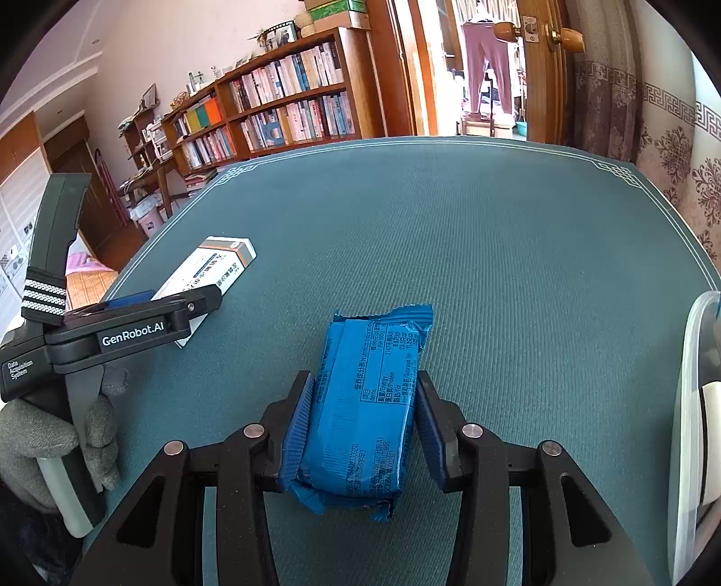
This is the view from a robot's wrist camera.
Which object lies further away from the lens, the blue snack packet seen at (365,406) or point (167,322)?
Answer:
Point (167,322)
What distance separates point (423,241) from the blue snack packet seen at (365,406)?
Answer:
13.5 cm
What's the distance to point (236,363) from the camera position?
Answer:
15.8 cm
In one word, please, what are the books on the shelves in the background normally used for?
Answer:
Reading
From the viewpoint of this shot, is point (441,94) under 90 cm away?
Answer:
No
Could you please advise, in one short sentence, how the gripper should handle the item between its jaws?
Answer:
Please hold it gently by its sides so that the wrapper and its contents aren't crushed.
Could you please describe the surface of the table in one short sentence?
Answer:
The table has a dark teal covering with a pale decorative line near its edge.
